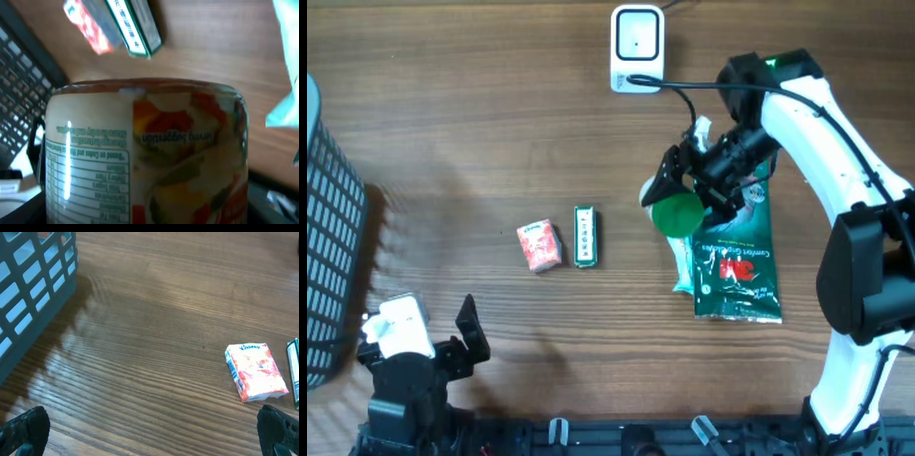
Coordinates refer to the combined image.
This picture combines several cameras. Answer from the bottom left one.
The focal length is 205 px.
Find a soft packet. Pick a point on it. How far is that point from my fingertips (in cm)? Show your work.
Where the fingertips would meet: pixel (151, 417), depth: about 9.5 cm
Soft packet: pixel (255, 371), depth: about 24.6 cm
Ahead = object depth - fingertip depth = 24.6 - 9.5 = 15.1 cm
Right of the fingertips: about 12.4 cm
Down from the fingertips: about -0.2 cm
Straight-line distance = sqrt(ahead^2 + right^2 + down^2) = sqrt(15.1^2 + 12.4^2 + (-0.2)^2) = 19.5 cm
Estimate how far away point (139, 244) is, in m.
0.416
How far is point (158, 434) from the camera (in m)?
0.225
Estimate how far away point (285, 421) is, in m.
0.076
